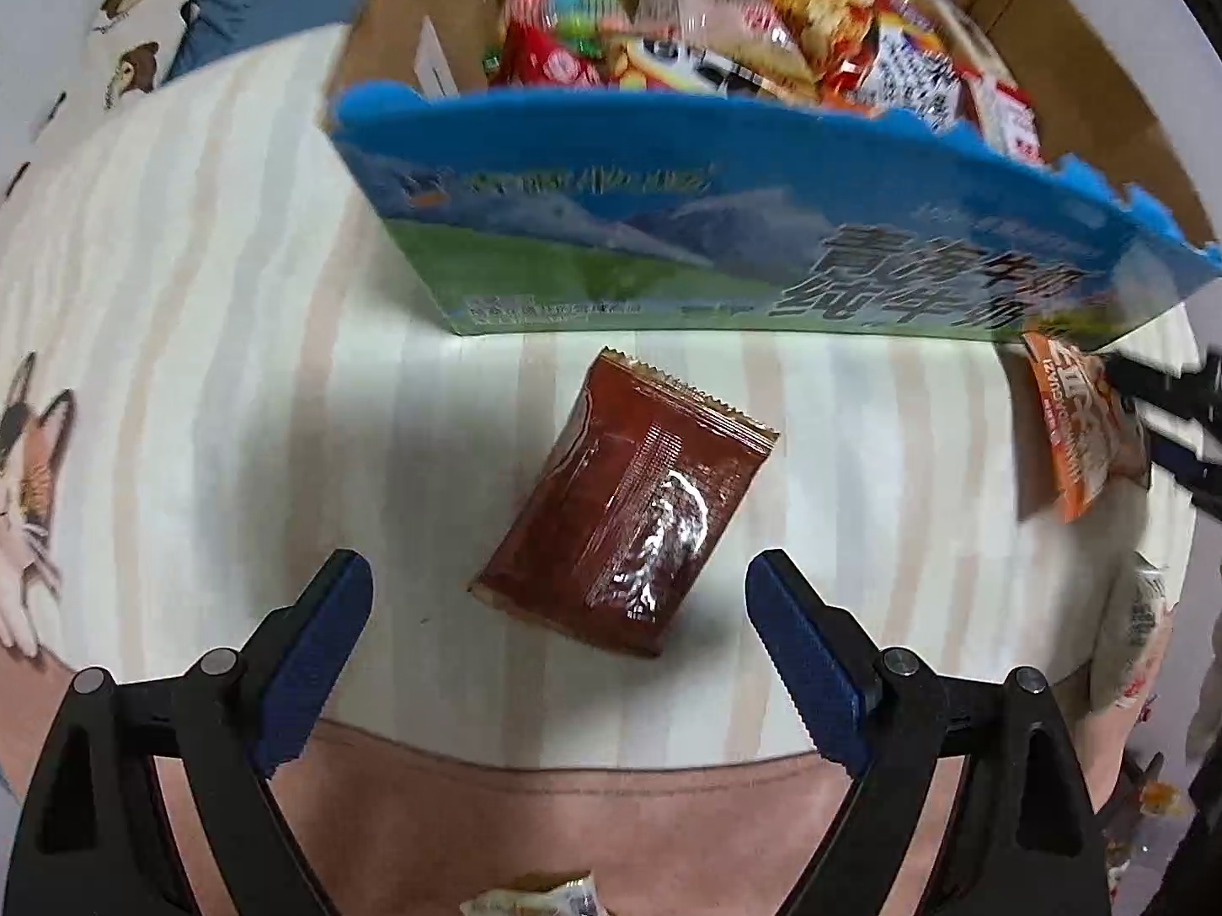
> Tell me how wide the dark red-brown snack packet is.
59 millimetres.
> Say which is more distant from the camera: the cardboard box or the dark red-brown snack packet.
The dark red-brown snack packet.
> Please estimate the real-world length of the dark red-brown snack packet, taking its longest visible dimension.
88 millimetres.
